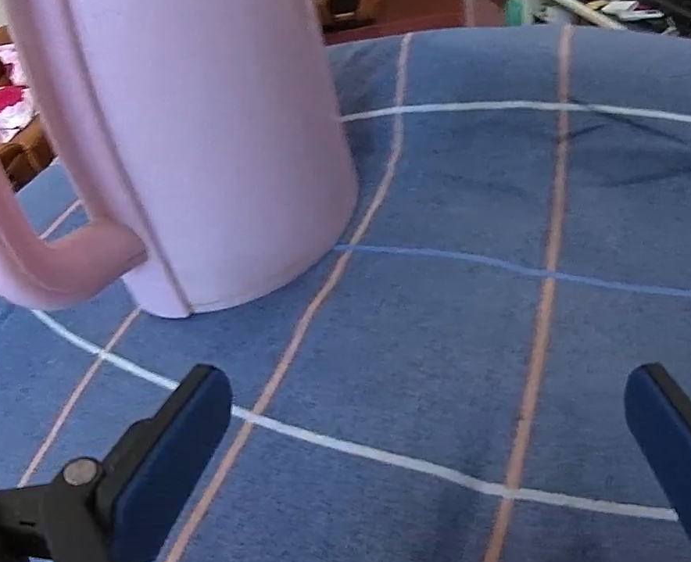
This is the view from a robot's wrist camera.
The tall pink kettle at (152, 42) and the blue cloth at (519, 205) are 16.7 centimeters apart.
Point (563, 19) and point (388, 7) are 183.1 centimeters apart.
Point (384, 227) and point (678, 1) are 161.8 centimeters apart.
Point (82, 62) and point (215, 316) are 11.7 centimeters apart.
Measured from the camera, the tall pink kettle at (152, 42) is 13.0 centimeters away.
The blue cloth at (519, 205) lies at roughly 20.6 centimeters from the camera.
